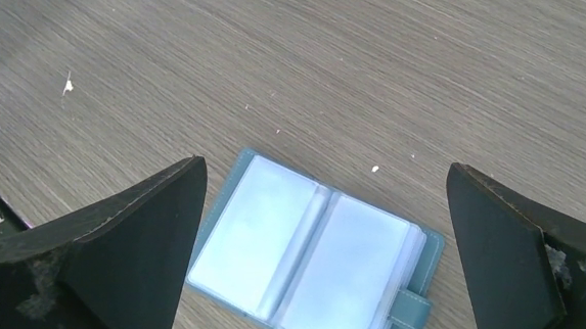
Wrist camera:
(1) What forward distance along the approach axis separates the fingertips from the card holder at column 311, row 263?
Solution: approximately 0.030 meters
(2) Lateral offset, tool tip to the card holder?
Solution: 0.010 meters left
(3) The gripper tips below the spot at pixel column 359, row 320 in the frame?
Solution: no
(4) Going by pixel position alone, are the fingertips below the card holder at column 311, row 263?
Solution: no
